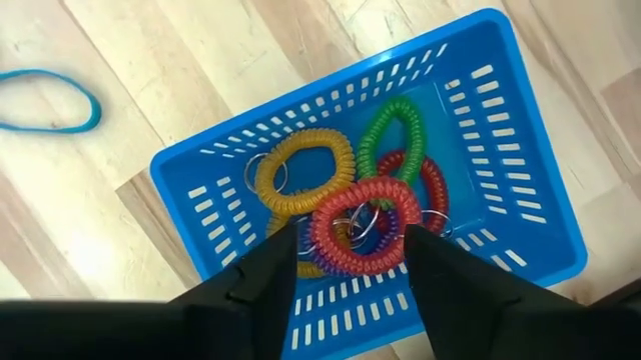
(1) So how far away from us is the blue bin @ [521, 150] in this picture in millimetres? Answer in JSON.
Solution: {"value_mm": 137}
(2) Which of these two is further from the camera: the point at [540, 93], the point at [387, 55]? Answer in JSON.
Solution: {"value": "point at [540, 93]"}
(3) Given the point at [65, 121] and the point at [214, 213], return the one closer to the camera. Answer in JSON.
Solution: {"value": "point at [214, 213]"}
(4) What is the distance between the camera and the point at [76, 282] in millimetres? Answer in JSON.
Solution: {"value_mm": 205}
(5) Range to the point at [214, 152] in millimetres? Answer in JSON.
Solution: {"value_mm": 155}
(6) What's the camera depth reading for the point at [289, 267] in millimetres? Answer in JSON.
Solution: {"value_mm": 88}
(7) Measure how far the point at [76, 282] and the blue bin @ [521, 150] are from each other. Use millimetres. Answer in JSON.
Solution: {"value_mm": 262}
